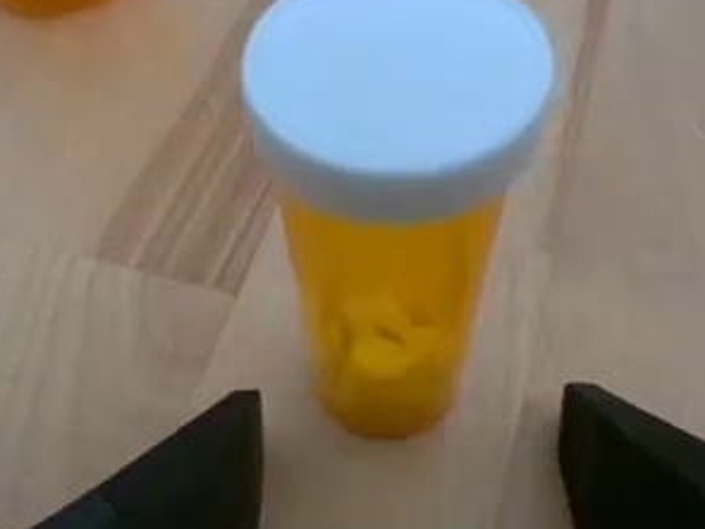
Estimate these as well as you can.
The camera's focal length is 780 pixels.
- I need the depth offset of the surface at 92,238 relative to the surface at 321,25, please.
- 6.3 cm.
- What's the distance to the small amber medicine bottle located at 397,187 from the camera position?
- 6.1 cm.
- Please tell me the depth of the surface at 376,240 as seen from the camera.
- 6.7 cm.
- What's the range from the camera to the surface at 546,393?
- 11.5 cm.
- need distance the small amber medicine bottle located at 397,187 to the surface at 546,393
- 6.4 cm.
